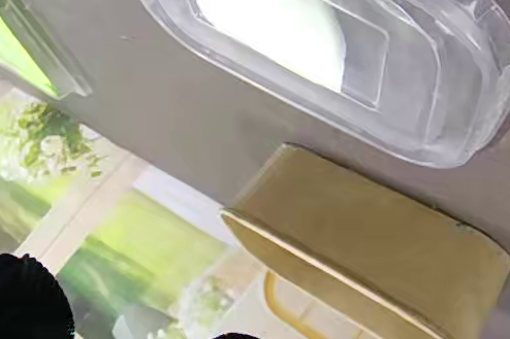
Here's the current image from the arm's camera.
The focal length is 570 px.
Operator: Could you tell me how long the beige container is in the real world?
[A] 5.3 centimetres
[B] 14.1 centimetres
[C] 8.6 centimetres
Robot: B
Operator: If I'm looking through this camera, how far away is the beige container?
[A] 60.4 centimetres
[B] 28.2 centimetres
[C] 13.1 centimetres
Robot: B
